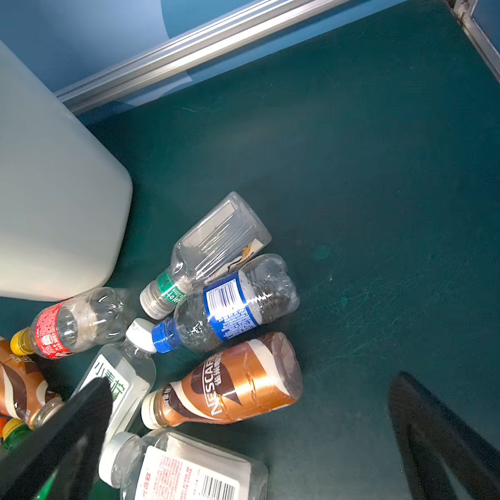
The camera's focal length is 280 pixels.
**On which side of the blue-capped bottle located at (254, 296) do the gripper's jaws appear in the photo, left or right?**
left

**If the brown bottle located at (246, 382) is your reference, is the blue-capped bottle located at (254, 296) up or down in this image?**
up

